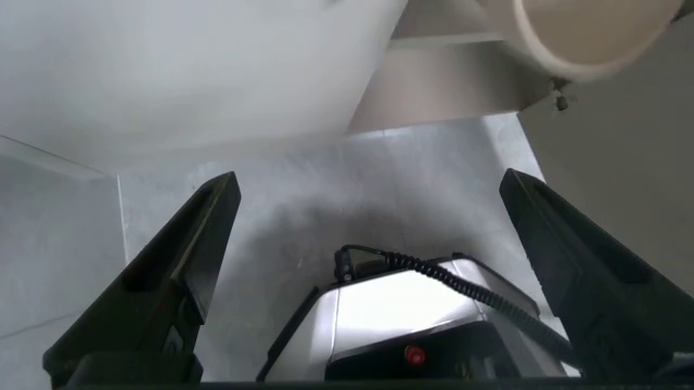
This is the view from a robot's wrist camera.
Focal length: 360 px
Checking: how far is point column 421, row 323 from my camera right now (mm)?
It's 512 millimetres away.
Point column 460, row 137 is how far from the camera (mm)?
That's 843 millimetres.
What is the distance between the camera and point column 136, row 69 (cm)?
That's 29.1 centimetres.
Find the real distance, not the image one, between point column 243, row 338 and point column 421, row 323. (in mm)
Approximately 374 millimetres.
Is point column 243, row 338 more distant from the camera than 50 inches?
No.
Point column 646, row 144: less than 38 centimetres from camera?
No.
